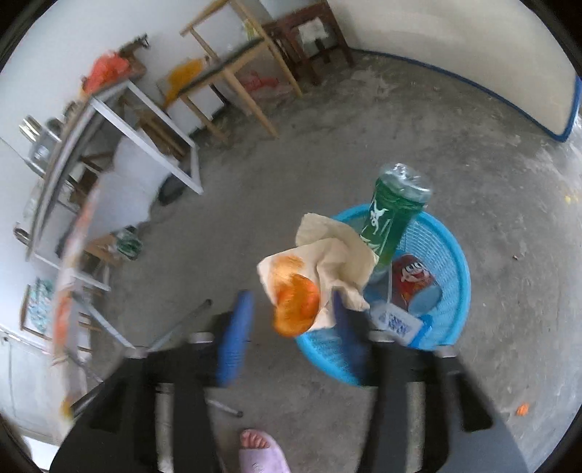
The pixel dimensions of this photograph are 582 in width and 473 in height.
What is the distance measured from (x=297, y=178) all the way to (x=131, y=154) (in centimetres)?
115.3

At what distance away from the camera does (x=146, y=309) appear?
83.4cm

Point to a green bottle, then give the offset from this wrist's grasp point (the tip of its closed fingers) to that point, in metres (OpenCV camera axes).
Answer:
(389,215), offset (0.114, -0.065, 0.108)

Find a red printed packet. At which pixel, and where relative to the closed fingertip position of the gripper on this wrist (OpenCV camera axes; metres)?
[413, 280], offset (0.179, 0.021, 0.155)

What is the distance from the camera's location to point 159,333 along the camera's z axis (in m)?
0.723

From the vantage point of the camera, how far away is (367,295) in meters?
0.300

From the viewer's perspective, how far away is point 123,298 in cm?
101.0

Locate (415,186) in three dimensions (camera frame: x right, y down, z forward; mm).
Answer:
(135, -57, 206)

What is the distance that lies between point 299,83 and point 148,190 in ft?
3.763

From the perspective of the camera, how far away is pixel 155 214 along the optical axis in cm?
119.4

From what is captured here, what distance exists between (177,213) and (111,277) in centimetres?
89.1

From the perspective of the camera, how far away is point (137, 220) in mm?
1220

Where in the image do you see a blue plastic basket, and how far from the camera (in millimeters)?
[451,250], 224 millimeters

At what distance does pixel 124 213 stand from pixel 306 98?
1253 mm

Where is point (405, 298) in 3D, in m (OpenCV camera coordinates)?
(0.164, 0.082, 0.277)

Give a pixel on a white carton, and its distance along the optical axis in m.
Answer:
(396,323), 0.260 m

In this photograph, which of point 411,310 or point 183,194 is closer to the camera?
point 411,310

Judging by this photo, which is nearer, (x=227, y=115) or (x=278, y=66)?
(x=278, y=66)

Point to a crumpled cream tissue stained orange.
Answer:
[316, 276]

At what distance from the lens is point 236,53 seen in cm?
63.6

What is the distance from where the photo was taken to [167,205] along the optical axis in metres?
1.138

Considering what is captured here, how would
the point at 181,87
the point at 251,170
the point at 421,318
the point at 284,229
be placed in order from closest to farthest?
the point at 421,318 → the point at 284,229 → the point at 251,170 → the point at 181,87
